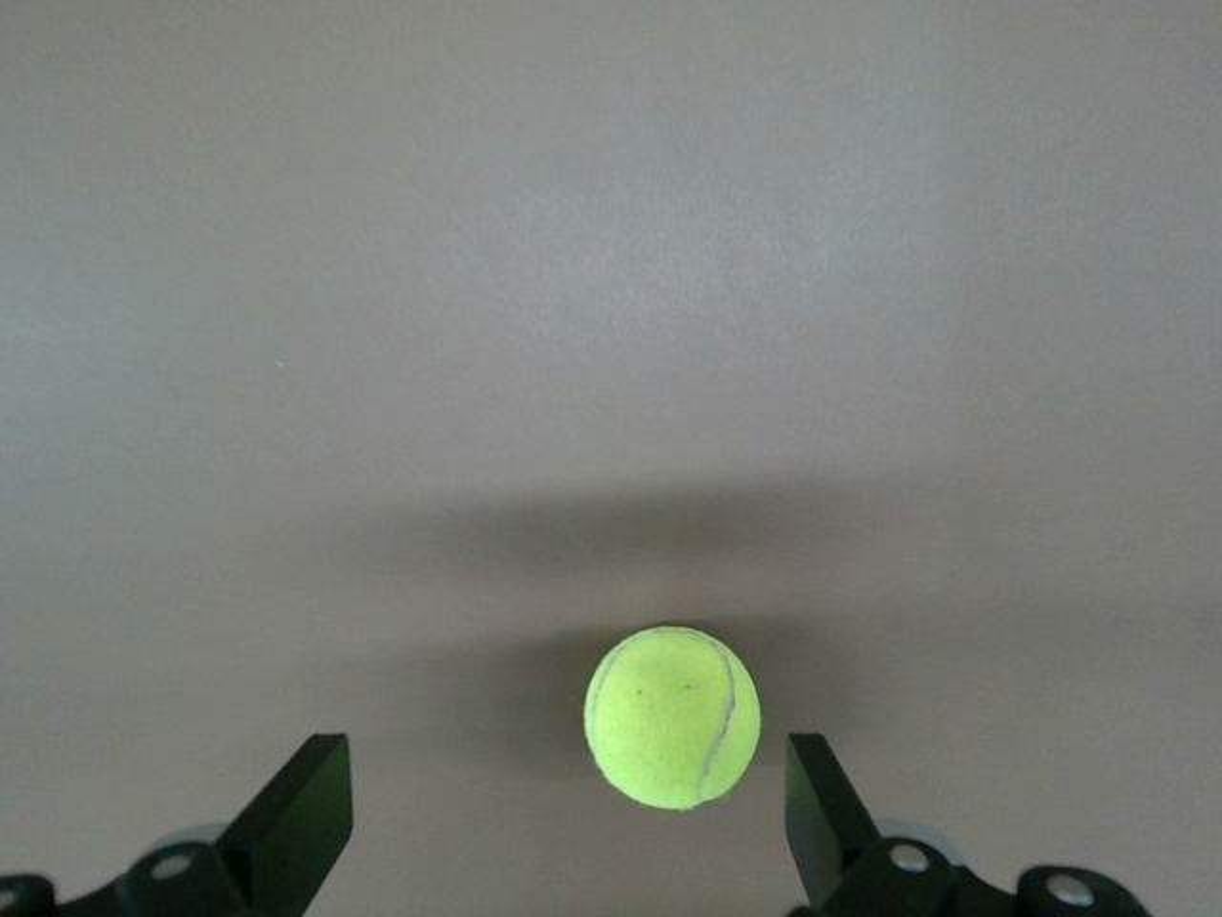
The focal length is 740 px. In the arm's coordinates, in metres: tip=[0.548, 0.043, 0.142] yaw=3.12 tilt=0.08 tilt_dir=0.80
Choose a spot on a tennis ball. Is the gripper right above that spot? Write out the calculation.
Tennis ball: at (673, 717)
Where the gripper would land: (612, 564)
Error right in the image ≈ 0.024 m
Error up in the image ≈ -0.040 m
Image right, in the arm's axes = (cos(yaw), sin(yaw)) = (cos(3.12), sin(3.12)) = (-1.000, 0.022)
Image up, in the arm's axes = (-sin(yaw), cos(yaw)) = (-0.022, -1.000)
Move = error right · image right + error up · image up = 0.024 · (-1.000, 0.022) + (-0.040) · (-0.022, -1.000) = (-0.023, 0.041) m
Goal = tip + move = (0.548, 0.043) + (-0.023, 0.041) = (0.525, 0.084) m
Distance to move = √((-0.023)² + 0.041²) = 0.047 m
Lined up (within 0.02 m)? 0.047 ≥ 0.02, so no
